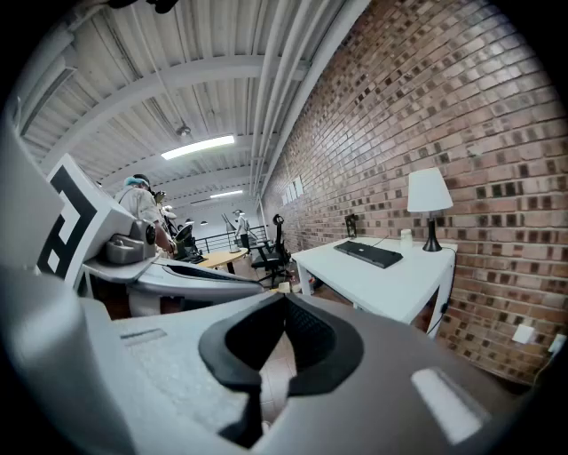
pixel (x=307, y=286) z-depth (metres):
0.98
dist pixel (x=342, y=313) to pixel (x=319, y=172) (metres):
1.58
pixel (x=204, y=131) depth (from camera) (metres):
2.08
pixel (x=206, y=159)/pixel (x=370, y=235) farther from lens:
pixel (x=206, y=159)
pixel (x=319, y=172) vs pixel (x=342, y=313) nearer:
pixel (x=342, y=313)
